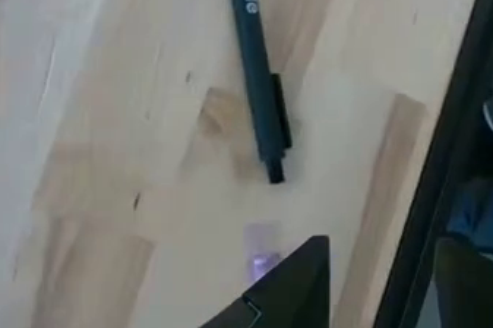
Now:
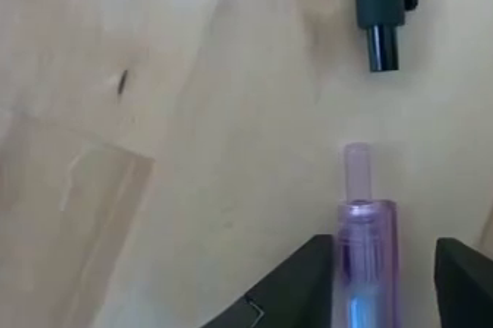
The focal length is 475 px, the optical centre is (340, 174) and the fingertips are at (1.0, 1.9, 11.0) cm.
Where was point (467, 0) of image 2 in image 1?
[321, 139]
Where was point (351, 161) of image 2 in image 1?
[256, 234]
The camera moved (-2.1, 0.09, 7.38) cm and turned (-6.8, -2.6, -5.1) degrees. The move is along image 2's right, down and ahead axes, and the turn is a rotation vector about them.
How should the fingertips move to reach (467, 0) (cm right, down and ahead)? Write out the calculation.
In image 1: (321, 139)
Lens distortion: small
With the camera's turn undone = (321, 139) rotated by (6.8, 2.6, 5.1) degrees = (348, 81)
Shift in x = 348 - 467 = -119 px
Pixels from centre = 348 - 340 = 8 px
Depth = (focal length · move right - pixels from centre · move ahead) / shift = (475 · (-2.1) - 8 · 7.38) / (-119) = (-997.5 - 59.04) / (-119) = -1056.54 / (-119) = 8.9 cm
Right of the camera = (x - centre x) · depth / focal length = (467 - 340) · 8.9 / 475 = 2.4 cm
Down from the camera = (y - centre y) · depth / focal length = (0 - 174) · 8.9 / 475 = -3.3 cm
Offset = (right, down, depth) - fingertips = (2.4, -3.3, 8.9) - (1.0, 1.9, 11.0) = (1.4, -5.2, -2.1) cm
Would the fingertips close on that exact spot? no
